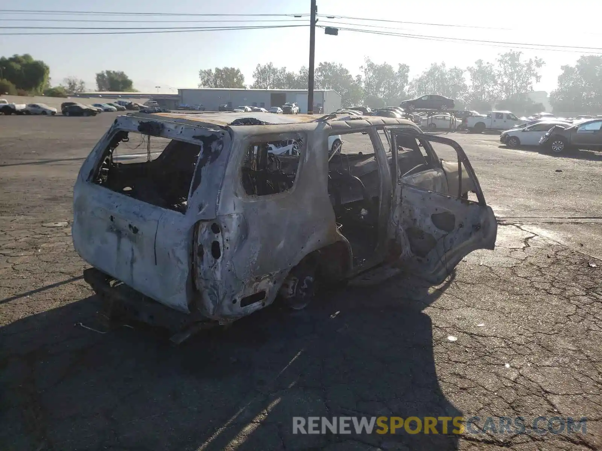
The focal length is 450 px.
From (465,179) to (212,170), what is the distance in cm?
419

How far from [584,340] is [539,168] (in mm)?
13085

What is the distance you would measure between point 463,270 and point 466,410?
280 cm

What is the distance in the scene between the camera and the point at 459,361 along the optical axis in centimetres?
360

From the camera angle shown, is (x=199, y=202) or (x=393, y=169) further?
(x=393, y=169)

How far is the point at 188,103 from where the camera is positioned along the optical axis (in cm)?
7356

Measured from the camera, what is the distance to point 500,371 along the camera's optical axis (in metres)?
3.47

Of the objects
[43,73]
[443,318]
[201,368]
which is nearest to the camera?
[201,368]

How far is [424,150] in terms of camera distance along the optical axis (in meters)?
5.68

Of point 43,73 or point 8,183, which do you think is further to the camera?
point 43,73

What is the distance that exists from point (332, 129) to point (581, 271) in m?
3.86

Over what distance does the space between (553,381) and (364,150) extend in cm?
1557

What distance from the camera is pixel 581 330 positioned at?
415cm

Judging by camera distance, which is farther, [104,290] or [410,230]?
[410,230]

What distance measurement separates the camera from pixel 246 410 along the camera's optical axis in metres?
2.93

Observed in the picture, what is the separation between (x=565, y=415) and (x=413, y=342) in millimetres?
1202

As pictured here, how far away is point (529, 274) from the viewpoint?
5473 mm

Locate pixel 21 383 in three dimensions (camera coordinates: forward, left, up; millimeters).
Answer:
(3104, 1939, -1096)

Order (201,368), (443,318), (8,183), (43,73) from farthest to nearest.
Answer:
1. (43,73)
2. (8,183)
3. (443,318)
4. (201,368)

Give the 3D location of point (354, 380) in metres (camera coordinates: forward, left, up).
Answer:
(3.29, -0.39, -1.14)

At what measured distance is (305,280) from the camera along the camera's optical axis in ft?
13.5

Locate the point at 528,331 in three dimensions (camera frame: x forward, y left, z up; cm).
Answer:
(411, -209, -97)

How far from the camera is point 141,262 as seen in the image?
3.34 m
